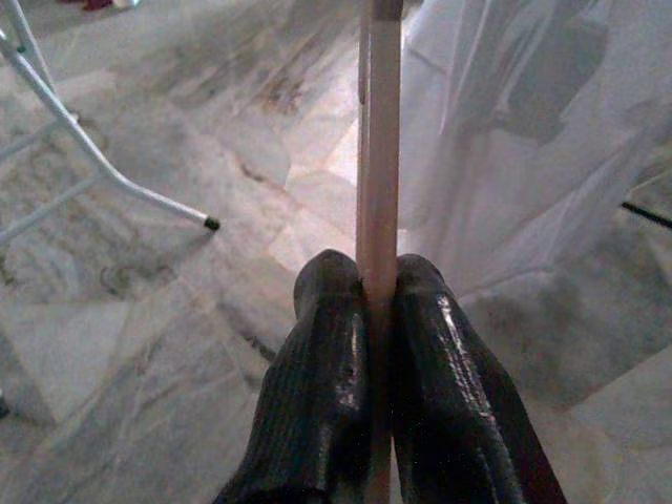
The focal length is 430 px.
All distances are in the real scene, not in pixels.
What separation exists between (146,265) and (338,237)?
0.410 m

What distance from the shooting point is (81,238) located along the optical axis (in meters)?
0.934

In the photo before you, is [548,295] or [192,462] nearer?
[192,462]

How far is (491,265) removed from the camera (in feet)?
2.436

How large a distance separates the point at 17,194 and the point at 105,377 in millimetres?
546

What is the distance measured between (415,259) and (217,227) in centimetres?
90.0

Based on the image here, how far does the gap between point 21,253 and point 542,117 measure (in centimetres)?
102.3

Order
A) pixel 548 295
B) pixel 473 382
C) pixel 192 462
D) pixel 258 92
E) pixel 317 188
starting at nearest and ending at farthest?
pixel 473 382
pixel 192 462
pixel 548 295
pixel 317 188
pixel 258 92

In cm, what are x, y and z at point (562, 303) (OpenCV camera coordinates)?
(44.8, 11.0, 84.6)

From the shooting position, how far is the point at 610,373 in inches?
30.27

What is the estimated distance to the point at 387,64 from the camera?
8.4 centimetres

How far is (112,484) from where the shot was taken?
0.677 m

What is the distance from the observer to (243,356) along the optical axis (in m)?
0.788

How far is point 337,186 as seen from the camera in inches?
39.88

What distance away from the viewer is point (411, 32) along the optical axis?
39.0 cm

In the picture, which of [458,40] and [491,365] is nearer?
[491,365]

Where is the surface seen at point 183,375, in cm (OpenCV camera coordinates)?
(-27.8, 23.0, 77.1)

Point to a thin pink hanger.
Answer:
(376, 135)
